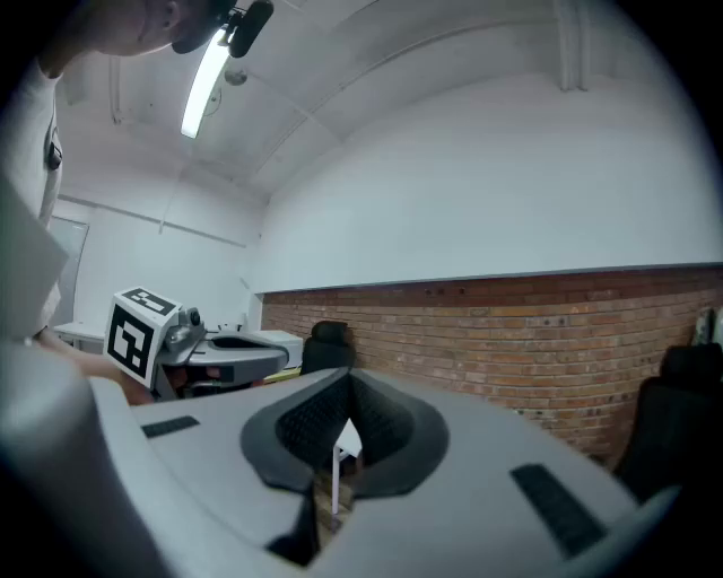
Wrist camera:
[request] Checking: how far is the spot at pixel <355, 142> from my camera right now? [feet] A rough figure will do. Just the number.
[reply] 4
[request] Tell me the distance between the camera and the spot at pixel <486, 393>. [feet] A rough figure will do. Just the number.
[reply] 2
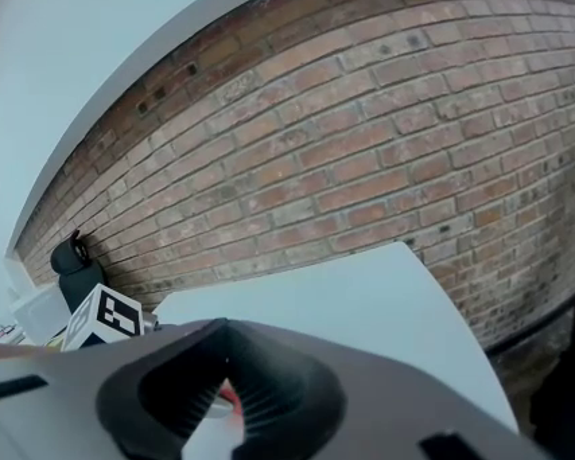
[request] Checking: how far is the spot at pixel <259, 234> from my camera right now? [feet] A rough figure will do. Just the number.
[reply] 2
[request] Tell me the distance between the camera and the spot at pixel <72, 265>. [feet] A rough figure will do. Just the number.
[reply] 2
